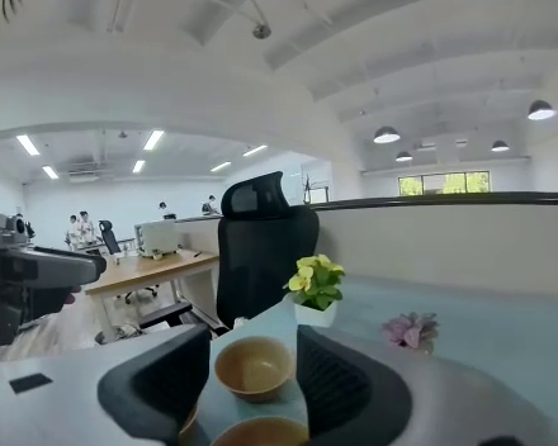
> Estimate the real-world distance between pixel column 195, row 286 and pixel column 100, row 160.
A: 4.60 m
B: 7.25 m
A
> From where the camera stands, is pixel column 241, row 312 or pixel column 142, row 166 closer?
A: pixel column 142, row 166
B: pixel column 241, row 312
B
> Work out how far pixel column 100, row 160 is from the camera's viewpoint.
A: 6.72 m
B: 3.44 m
B
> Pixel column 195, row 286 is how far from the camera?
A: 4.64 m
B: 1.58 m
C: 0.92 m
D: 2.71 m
B
